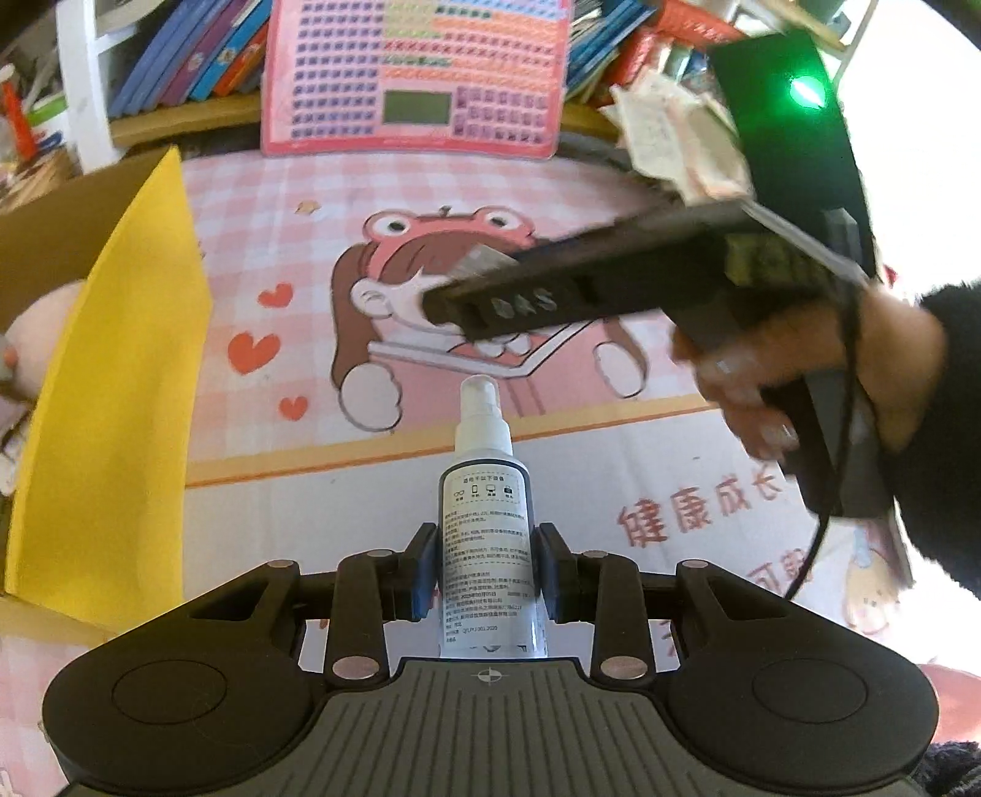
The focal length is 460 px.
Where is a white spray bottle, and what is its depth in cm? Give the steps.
Pixel: (485, 533)
Edges: (438, 517), (532, 516)
Size in the image = √((532 − 438)² + (517 − 516)²) = 94 px
Actual size ≈ 2.8 cm
Depth = focal length × actual size / size in the image = 460 × 2.8 / 94 = 13.7 cm
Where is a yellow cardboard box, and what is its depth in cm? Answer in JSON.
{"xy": [116, 392], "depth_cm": 12.7}
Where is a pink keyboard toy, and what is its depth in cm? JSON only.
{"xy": [417, 73], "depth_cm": 35.4}
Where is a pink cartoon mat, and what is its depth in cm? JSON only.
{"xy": [428, 203], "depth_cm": 35.5}
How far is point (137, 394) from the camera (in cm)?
14.4
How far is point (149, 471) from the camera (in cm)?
15.2
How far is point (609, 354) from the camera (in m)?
0.299
